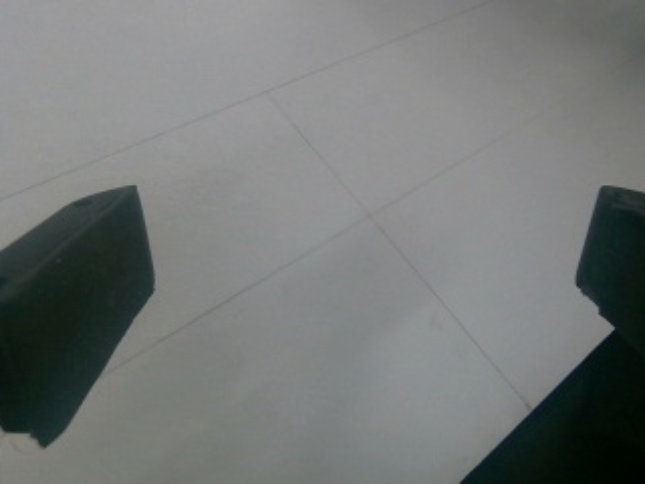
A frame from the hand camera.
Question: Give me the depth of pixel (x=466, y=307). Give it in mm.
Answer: 194 millimetres.

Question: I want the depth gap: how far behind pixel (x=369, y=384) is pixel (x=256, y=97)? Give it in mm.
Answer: 64 millimetres.

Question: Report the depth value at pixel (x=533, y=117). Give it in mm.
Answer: 255 millimetres.

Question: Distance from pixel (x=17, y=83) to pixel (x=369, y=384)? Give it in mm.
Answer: 225 millimetres.

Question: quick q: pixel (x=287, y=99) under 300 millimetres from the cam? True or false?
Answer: True.

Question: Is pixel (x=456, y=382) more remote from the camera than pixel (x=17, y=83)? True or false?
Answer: False.

